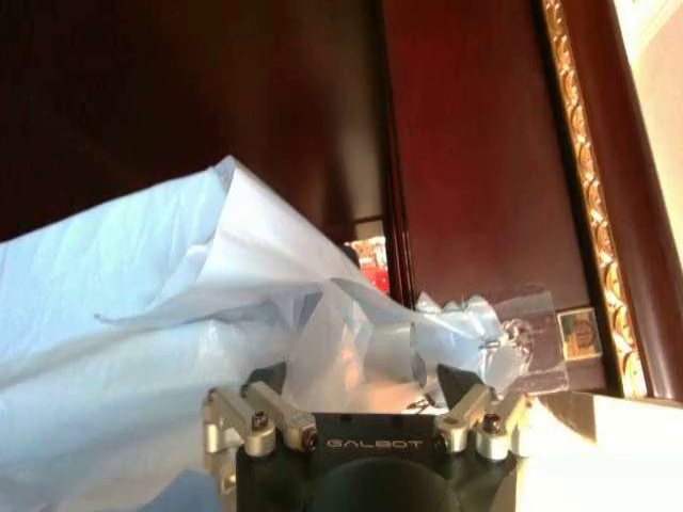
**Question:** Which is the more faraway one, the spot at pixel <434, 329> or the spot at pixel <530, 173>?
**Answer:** The spot at pixel <530, 173>, I'd say.

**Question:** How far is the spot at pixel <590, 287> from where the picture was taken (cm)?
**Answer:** 26.0 centimeters from the camera.

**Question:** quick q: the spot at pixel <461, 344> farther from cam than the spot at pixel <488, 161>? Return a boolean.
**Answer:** false

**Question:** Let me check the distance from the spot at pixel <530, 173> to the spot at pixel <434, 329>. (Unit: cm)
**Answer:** Best guess: 13.2 centimeters.

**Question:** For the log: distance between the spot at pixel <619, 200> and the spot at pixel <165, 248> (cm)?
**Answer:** Best guess: 35.0 centimeters.

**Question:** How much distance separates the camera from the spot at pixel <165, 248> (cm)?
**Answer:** Roughly 27.1 centimeters from the viewpoint.

